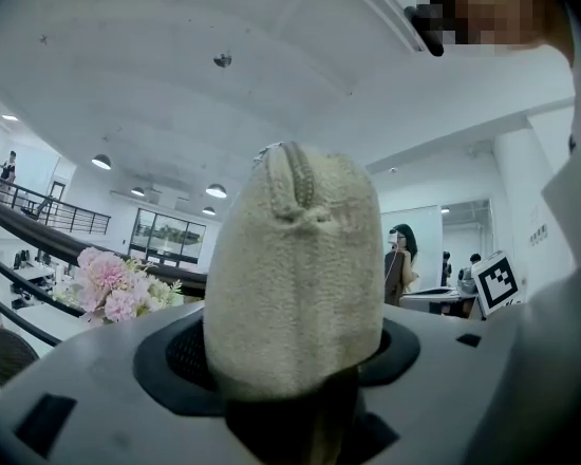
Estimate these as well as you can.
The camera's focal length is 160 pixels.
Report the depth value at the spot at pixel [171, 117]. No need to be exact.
Approximately 2.4 m.
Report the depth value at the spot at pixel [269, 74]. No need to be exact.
Approximately 1.7 m.
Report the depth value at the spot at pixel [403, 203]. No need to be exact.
Approximately 2.9 m.
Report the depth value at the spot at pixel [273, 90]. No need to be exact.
Approximately 2.0 m.
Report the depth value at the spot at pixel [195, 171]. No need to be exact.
Approximately 4.2 m.
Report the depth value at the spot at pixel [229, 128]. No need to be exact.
Approximately 2.8 m.
